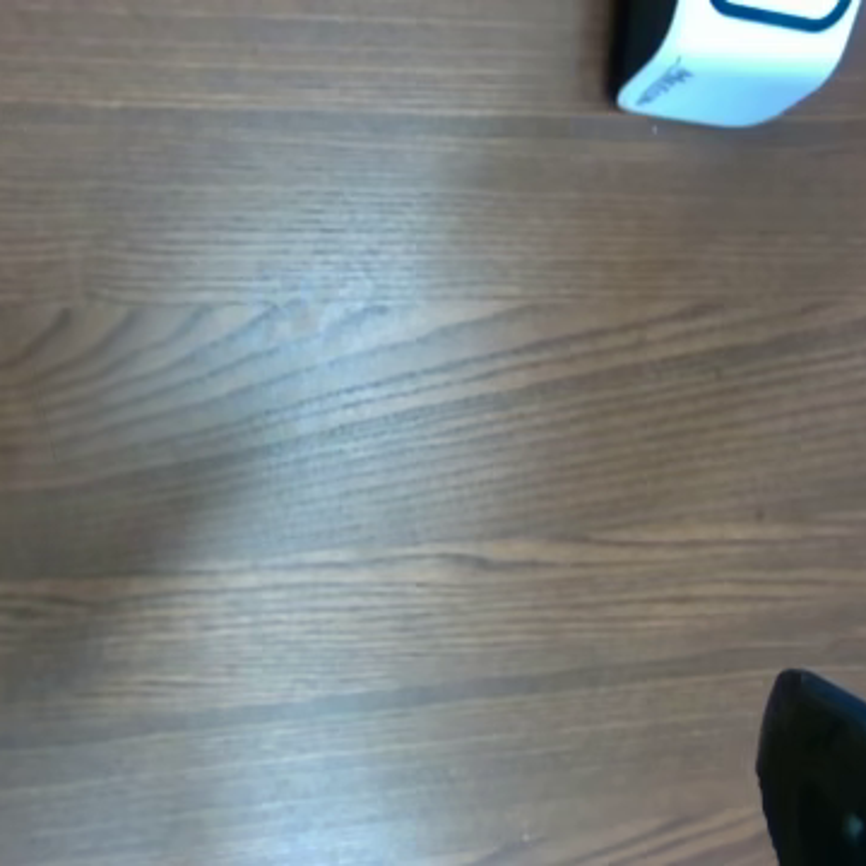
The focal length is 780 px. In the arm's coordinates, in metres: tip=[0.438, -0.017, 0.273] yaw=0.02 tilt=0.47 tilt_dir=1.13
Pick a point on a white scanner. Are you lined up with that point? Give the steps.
White scanner: at (727, 61)
Going straight down, the gripper lands at: (212, 482)
Gap right in the image ≈ 0.224 m
Gap up in the image ≈ 0.192 m
Image right, in the arm's axes = (cos(yaw), sin(yaw)) = (cos(0.02), sin(0.02)) = (1.000, 0.020)
Image up, in the arm's axes = (-sin(yaw), cos(yaw)) = (-0.020, 1.000)
Move = gap right · image right + gap up · image up = 0.224 · (1.000, 0.020) + 0.192 · (-0.020, 1.000) = (0.220, 0.196) m
Target = tip + move = (0.438, -0.017) + (0.220, 0.196) = (0.658, 0.179) m
Distance to move = √(0.220² + 0.196²) = 0.295 m
Lined up (within 0.02 m)? 0.295 ≥ 0.02, so no
